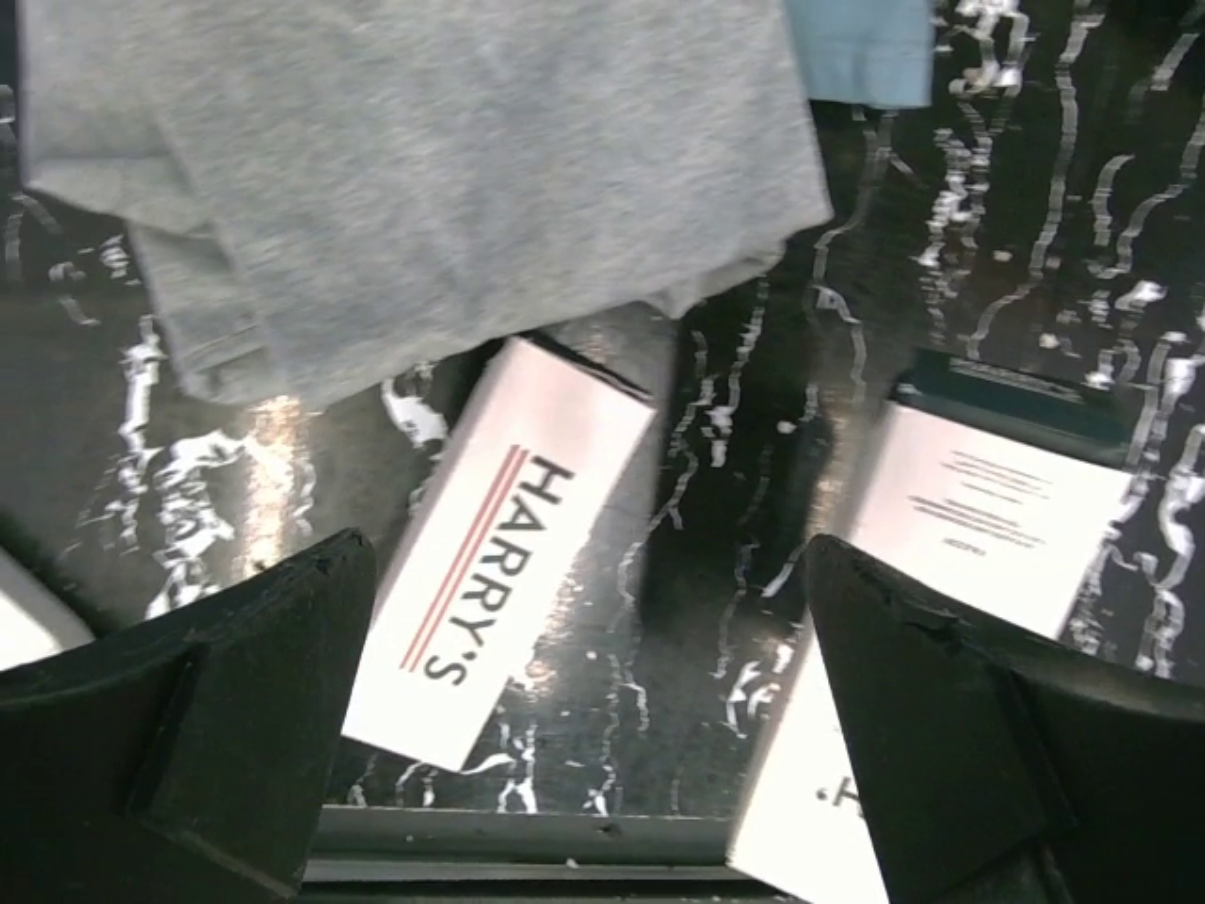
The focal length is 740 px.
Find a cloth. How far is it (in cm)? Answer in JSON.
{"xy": [366, 189], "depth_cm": 24.8}
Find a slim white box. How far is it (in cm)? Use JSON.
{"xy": [989, 484], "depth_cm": 18.1}
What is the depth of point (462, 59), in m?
0.243
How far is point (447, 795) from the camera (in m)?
0.327
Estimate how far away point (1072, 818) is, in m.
0.068
